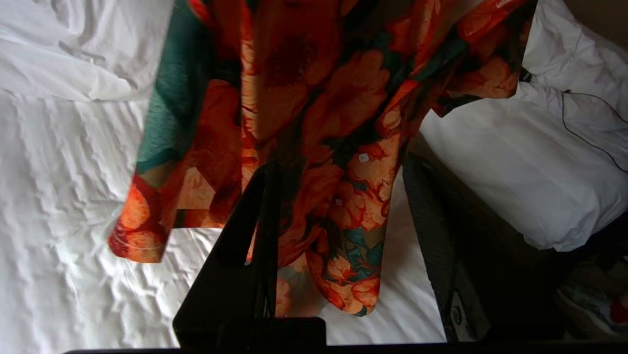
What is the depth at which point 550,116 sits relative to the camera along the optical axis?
113.8 centimetres

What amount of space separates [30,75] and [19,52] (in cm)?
5.5

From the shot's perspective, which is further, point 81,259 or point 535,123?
point 535,123

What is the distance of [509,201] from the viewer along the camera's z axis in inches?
46.28

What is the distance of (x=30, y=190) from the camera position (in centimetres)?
69.1

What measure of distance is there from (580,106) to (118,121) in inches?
59.97

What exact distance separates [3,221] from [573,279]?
6.581 ft

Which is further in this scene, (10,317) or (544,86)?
(544,86)

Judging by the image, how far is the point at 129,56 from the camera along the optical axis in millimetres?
828

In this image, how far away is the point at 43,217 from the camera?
0.659 metres

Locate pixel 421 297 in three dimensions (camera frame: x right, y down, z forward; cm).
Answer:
(22.5, 25.4, 66.1)

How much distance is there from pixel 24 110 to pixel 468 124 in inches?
55.30

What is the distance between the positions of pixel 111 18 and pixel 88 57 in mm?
115

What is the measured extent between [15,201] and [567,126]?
1628 mm

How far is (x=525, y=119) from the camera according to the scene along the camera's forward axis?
1128 millimetres

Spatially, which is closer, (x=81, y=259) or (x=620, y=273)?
(x=81, y=259)

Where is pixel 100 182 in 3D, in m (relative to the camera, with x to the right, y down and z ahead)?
(-0.502, 0.012, 0.733)

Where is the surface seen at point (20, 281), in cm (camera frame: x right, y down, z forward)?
(-54.6, 19.5, 57.8)

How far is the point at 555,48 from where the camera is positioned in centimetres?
121.1

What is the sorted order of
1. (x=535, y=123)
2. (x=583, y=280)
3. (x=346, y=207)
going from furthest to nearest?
(x=583, y=280)
(x=535, y=123)
(x=346, y=207)

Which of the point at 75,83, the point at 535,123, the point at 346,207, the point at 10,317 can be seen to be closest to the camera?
the point at 346,207

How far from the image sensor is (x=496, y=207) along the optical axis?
1.234 metres

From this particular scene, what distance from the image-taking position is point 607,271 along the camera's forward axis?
1455 millimetres
